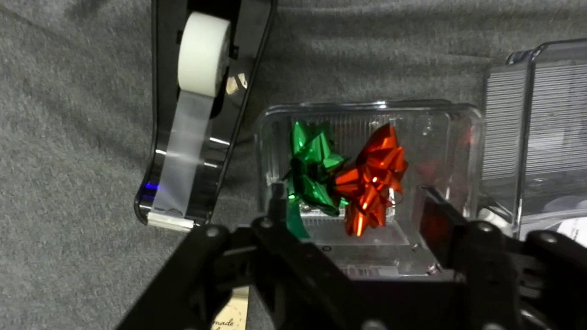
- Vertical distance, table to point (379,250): 5.8 cm
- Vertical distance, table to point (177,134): 5.0 cm
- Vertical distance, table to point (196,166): 5.2 cm
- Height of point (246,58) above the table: 4.7 cm
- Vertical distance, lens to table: 24.5 cm
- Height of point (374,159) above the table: 6.6 cm
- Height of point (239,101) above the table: 4.4 cm
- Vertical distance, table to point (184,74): 5.5 cm
